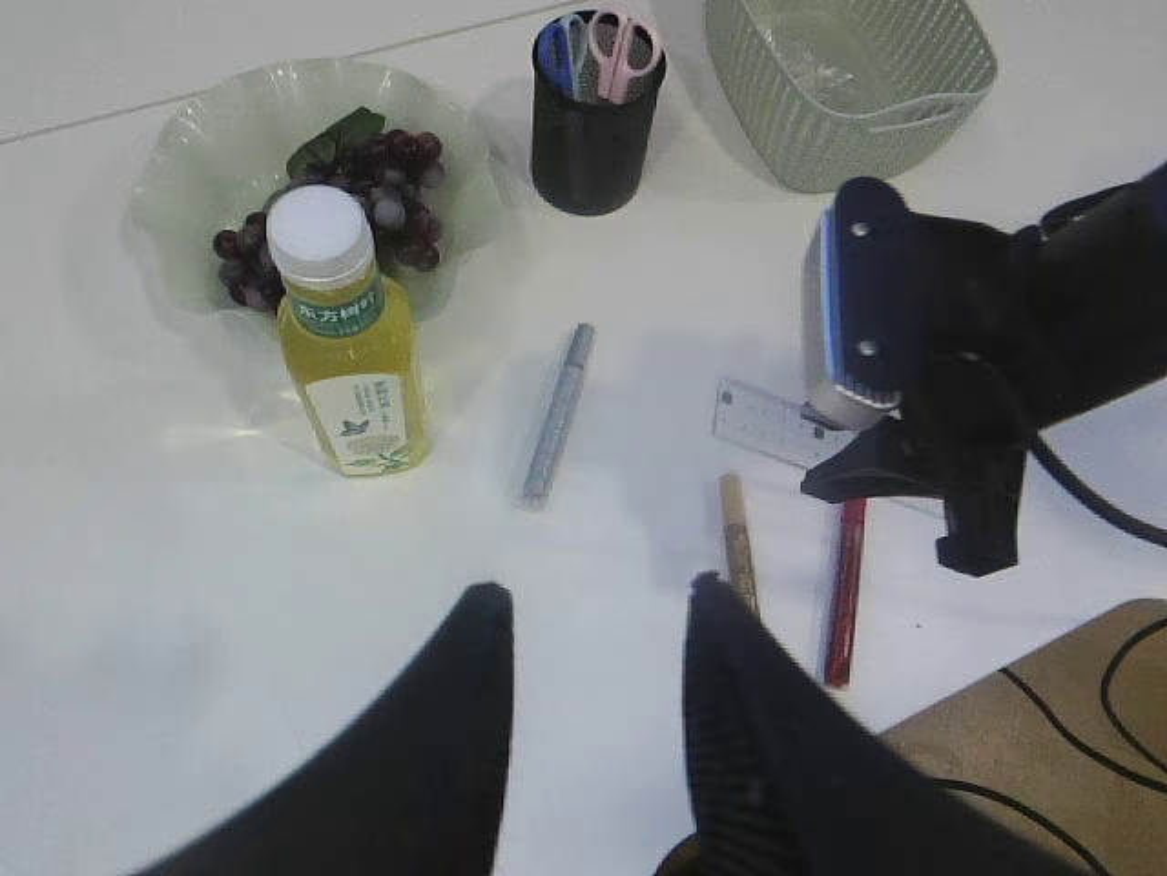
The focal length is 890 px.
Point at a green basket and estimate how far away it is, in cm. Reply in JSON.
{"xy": [845, 90], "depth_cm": 68.4}
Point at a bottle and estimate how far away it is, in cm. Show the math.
Position in the image: (347, 318)
Opposite edges: (281, 338), (411, 320)
Size in the image = √((411 − 281)² + (338 − 320)²) = 131 px
Real size ≈ 5.9 cm
Depth = focal length × real size ÷ size in the image = 890 × 5.9 ÷ 131 = 40.1 cm
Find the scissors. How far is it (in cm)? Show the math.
Position in the image: (617, 72)
Opposite edges: (597, 59), (660, 47)
Size in the image = √((660 − 597)² + (59 − 47)²) = 64 px
Real size ≈ 3.9 cm
Depth = focal length × real size ÷ size in the image = 890 × 3.9 ÷ 64 = 54.2 cm
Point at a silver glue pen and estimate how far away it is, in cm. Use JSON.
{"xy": [553, 437], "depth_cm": 53.9}
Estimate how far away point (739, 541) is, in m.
0.52
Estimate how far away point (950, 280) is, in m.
0.31
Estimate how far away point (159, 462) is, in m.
0.52
